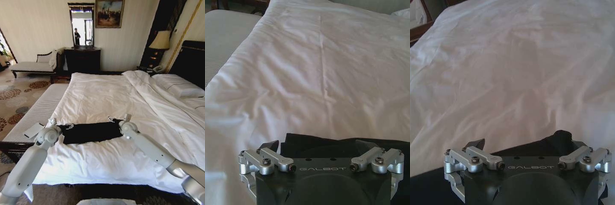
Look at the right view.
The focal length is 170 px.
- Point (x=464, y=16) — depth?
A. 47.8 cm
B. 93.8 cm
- B. 93.8 cm
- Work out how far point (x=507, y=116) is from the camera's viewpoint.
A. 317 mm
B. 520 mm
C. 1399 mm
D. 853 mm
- A. 317 mm
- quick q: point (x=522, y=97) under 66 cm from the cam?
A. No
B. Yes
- B. Yes
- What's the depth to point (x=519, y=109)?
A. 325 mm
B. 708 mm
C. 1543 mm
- A. 325 mm
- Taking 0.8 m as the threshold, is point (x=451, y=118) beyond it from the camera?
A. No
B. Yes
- A. No
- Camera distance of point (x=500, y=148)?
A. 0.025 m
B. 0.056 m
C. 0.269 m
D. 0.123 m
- C. 0.269 m
